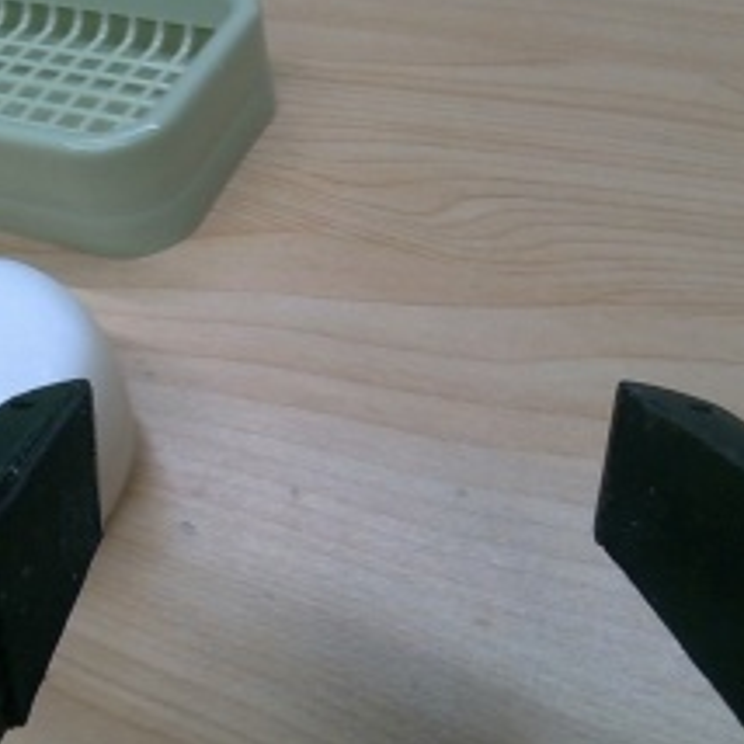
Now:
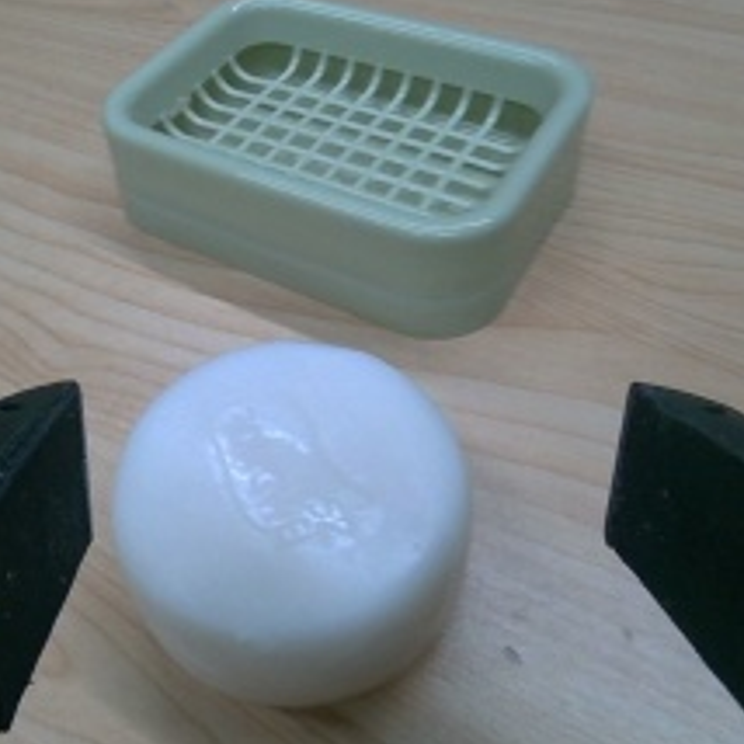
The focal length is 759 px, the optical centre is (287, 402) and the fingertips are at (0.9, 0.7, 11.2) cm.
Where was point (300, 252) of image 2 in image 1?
out of view
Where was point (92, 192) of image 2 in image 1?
out of view
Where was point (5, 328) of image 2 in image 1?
out of view
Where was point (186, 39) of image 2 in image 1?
out of view
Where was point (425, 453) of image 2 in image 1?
[56, 345]
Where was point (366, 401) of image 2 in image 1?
[0, 302]
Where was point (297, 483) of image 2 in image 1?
out of view
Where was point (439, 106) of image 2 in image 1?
[137, 41]
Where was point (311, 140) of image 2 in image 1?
[10, 85]
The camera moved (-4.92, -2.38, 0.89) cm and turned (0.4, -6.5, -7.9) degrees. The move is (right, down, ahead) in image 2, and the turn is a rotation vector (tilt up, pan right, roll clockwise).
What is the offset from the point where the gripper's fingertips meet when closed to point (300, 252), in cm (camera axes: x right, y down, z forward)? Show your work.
Same point in image 1: out of view, so can't triangulate
Depth by eye: about 19.2 cm
Right of the camera = (x - centre x) * depth / focal length = (300 - 287) * 19.2 / 759 = 0.3 cm
Down from the camera = (y - centre y) * depth / focal length = (252 - 402) * 19.2 / 759 = -3.8 cm
Offset = (right, down, depth) - fingertips = (0.3, -3.8, 19.2) - (0.9, 0.7, 11.2) = (-0.6, -4.5, 8.0) cm
Between the fingers? no
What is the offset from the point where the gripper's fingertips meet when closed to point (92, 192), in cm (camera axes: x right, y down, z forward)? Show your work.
Same point in image 1: out of view, so can't triangulate
Depth by eye: about 24.1 cm
Right of the camera = (x - centre x) * depth / focal length = (92 - 287) * 24.1 / 759 = -6.2 cm
Down from the camera = (y - centre y) * depth / focal length = (192 - 402) * 24.1 / 759 = -6.7 cm
Offset = (right, down, depth) - fingertips = (-6.2, -6.7, 24.1) - (0.9, 0.7, 11.2) = (-7.1, -7.4, 12.9) cm
Between the fingers? no
